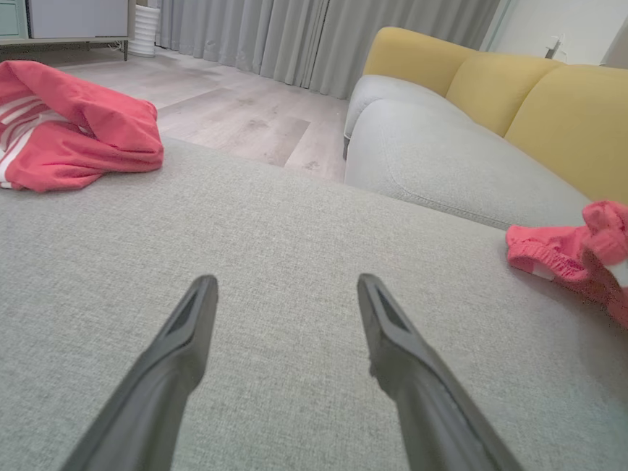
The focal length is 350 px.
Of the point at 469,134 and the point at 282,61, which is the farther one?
the point at 282,61

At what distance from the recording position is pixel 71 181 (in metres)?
0.27

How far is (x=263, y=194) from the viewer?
1.144 ft

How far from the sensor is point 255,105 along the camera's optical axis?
2.39 meters

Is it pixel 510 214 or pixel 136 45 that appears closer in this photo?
pixel 510 214

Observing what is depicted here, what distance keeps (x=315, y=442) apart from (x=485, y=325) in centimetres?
15.6

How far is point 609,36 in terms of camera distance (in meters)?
1.62

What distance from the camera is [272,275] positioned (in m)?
0.24

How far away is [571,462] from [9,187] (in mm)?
413

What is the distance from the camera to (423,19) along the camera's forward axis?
326.3 cm

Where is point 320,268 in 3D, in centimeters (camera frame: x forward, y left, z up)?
(26.1, -0.4, -2.4)

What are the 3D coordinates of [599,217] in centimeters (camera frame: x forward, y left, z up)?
(25.9, -20.0, 1.3)

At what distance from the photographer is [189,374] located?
7.7cm

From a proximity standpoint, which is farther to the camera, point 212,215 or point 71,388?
point 212,215

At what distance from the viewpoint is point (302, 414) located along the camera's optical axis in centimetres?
16.5

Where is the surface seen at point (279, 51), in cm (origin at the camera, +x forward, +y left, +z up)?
(347.3, 33.3, 176.8)

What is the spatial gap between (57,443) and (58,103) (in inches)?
10.75

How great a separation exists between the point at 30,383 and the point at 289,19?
3.81m

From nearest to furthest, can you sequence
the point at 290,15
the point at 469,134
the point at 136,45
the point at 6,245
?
the point at 6,245, the point at 469,134, the point at 136,45, the point at 290,15

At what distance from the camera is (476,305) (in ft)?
0.89

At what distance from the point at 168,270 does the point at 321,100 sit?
10.429 ft

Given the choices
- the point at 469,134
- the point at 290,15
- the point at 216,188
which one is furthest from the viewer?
the point at 290,15

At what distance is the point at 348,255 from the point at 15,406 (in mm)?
225
